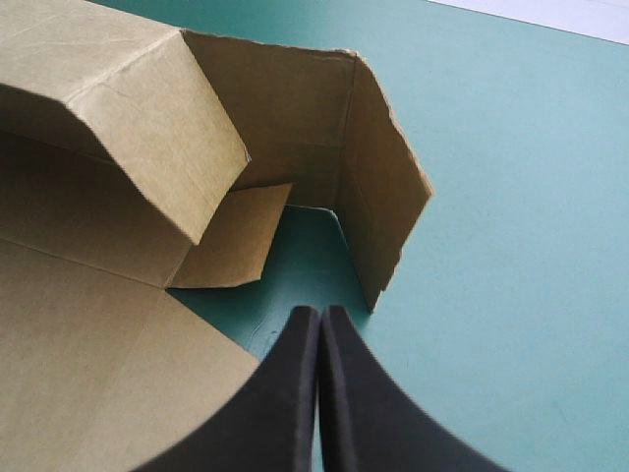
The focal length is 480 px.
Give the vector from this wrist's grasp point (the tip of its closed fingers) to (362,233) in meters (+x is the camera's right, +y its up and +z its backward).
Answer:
(0.036, 0.016, -0.252)

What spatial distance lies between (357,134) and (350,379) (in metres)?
0.262

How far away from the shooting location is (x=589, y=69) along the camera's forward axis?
577mm

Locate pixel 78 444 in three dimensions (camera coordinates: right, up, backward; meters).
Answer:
(-0.151, -0.149, -0.314)

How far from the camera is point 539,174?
18.82 inches

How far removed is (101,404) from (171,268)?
10.7 centimetres

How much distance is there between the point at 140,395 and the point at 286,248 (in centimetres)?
15.4

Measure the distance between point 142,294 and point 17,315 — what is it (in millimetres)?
87

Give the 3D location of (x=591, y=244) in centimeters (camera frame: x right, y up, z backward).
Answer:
(24.7, -2.8, -43.6)

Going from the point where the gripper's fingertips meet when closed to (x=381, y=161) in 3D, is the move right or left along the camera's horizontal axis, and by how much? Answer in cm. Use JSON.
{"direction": "right", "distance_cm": 4.2}

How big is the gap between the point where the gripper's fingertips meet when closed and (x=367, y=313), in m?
0.268

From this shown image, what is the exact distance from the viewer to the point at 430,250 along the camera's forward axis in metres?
0.419

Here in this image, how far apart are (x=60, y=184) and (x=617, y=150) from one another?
1.770ft

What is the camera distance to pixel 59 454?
0.310 m

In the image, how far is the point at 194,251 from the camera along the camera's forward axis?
1.310ft

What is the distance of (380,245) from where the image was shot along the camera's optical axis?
13.49 inches

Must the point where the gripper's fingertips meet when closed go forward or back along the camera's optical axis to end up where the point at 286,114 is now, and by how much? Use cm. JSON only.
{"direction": "forward", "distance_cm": 21.8}

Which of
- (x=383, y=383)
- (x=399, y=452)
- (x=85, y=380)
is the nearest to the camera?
(x=399, y=452)

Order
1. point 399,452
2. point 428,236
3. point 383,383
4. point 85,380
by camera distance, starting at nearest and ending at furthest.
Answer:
point 399,452 → point 383,383 → point 85,380 → point 428,236

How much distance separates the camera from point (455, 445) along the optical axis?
0.066 metres

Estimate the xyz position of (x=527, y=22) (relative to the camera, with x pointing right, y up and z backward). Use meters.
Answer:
(0.270, 0.242, -0.620)

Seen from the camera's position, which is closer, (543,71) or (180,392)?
(180,392)

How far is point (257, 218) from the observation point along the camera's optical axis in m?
0.398

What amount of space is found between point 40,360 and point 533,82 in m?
0.550

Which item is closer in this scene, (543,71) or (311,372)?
(311,372)

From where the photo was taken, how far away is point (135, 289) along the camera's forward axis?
1.233 feet
